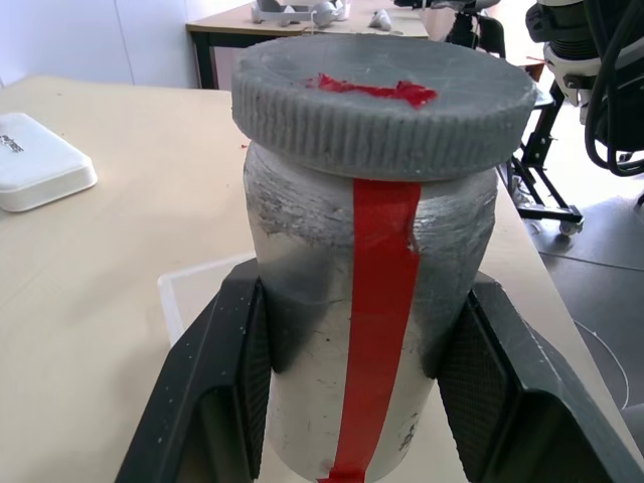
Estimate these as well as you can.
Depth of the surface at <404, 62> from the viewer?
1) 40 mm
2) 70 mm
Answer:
2)
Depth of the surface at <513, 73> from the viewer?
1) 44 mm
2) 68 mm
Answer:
2)
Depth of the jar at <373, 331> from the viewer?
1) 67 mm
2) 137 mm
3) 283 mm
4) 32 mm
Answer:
1)
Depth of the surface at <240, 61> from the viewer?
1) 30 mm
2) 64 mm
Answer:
2)
